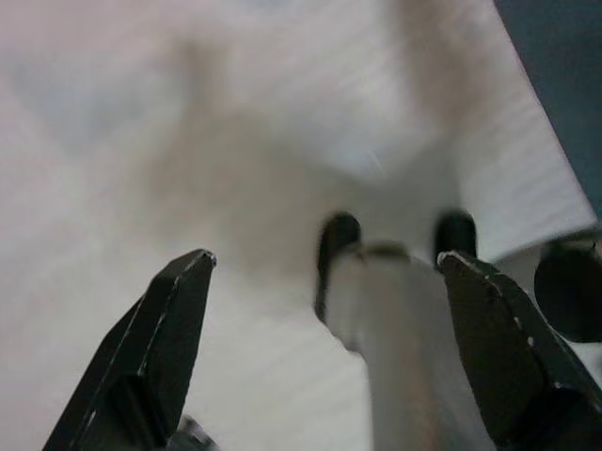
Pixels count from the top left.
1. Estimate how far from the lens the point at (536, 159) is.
approx. 629 mm
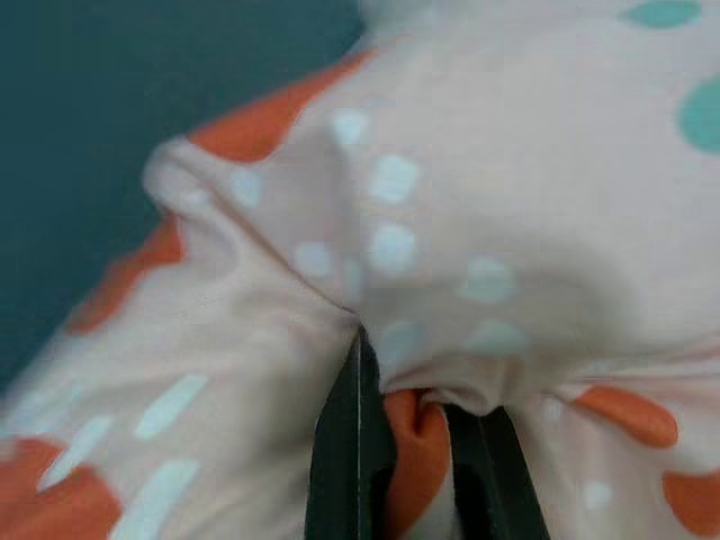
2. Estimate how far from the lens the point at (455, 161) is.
approx. 70 mm
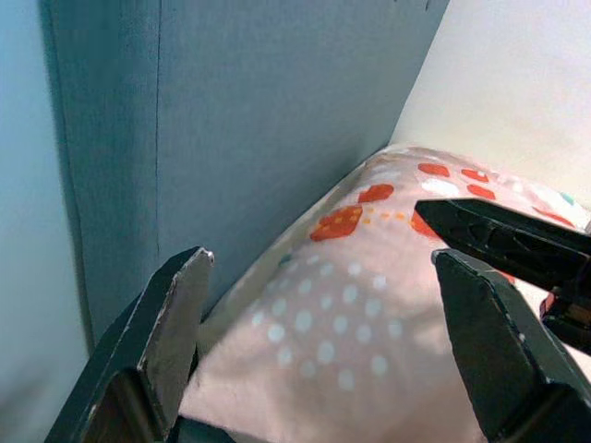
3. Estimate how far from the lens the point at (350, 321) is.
approx. 299 mm
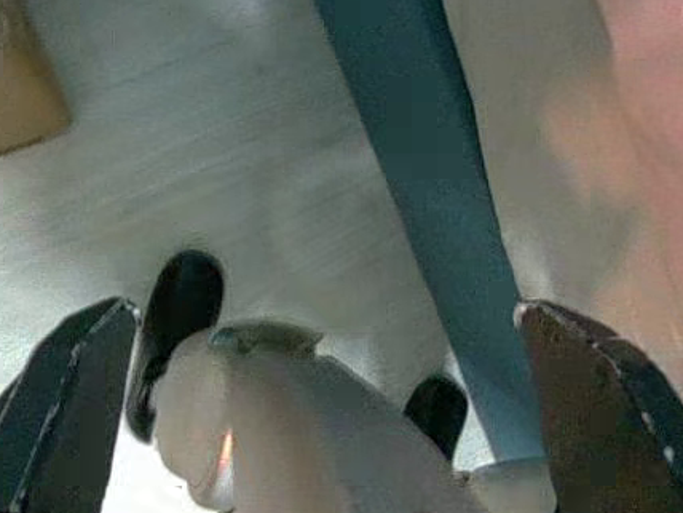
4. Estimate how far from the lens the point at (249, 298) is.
approx. 637 mm
